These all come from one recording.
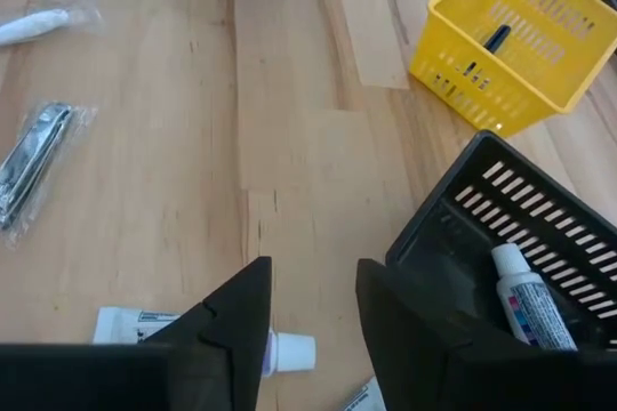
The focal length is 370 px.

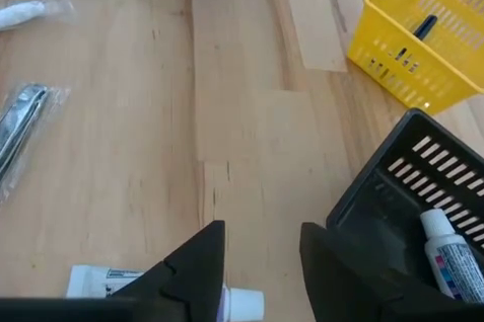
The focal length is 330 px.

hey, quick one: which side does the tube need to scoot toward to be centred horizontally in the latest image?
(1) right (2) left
(2) left
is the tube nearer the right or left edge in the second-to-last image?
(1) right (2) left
(1) right
